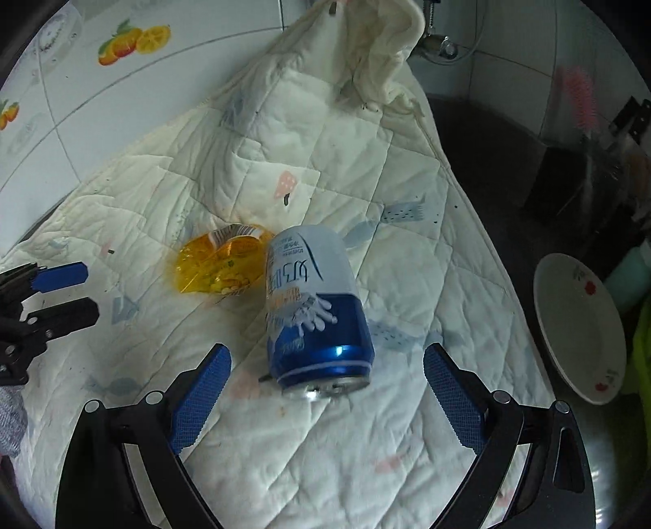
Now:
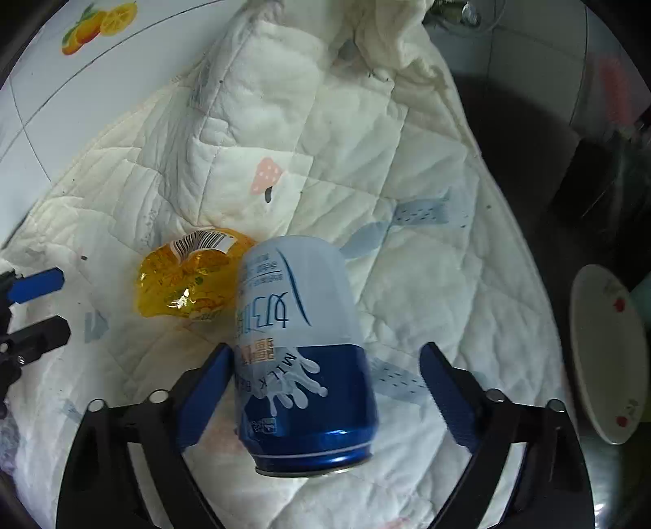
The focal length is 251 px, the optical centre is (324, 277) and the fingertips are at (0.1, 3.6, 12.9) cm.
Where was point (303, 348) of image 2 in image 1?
[320, 294]
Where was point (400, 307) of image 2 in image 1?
[387, 279]
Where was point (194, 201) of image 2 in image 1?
[229, 201]
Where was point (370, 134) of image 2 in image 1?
[363, 154]
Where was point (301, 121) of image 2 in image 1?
[312, 144]
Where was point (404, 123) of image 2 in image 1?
[390, 145]
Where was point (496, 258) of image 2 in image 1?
[463, 245]
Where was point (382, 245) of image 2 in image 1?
[373, 237]
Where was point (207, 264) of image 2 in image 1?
[238, 251]
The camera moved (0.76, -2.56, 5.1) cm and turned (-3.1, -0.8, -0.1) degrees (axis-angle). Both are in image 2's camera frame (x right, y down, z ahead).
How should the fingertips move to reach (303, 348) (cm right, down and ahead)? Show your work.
Match in image 1: (320, 294)
Lens distortion: small
With the camera's turn undone = (320, 294) rotated by (3.1, 0.8, 0.1) degrees = (323, 280)
Disparity in y = 280 - 348 = -68 px
Pixels from centre = 280 - 277 = 3 px
Depth = (focal length * move down - pixels from centre * move ahead) / disparity = (251 * (-2.56) - 3 * 5.1) / (-68) = (-642.56 - 15.3) / (-68) = -657.86 / (-68) = 9.7 cm
Right of the camera ≈ -0.8 cm
Down from the camera ≈ 2.9 cm
Offset = (right, down, depth) - fingertips = (-0.8, 2.9, 9.7) - (0.1, 3.6, 12.9) = (-0.9, -0.7, -3.2) cm
Is that point where the fingertips would close? maybe
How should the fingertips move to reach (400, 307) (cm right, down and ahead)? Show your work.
Match in image 1: (387, 279)
Lens distortion: small
With the camera's turn undone = (387, 279) rotated by (3.1, 0.8, 0.1) degrees = (391, 266)
Disparity in y = 266 - 307 = -41 px
Pixels from centre = 266 - 277 = -11 px
Depth = (focal length * move down - pixels from centre * move ahead) / disparity = (251 * (-2.56) - (-11) * 5.1) / (-41) = (-642.56 - (-56.1)) / (-41) = -586.46 / (-41) = 14.3 cm
Right of the camera ≈ 4.5 cm
Down from the camera ≈ 1.8 cm
Offset = (right, down, depth) - fingertips = (4.5, 1.8, 14.3) - (0.1, 3.6, 12.9) = (4.4, -1.8, 1.4) cm
Is that point where the fingertips would close? no
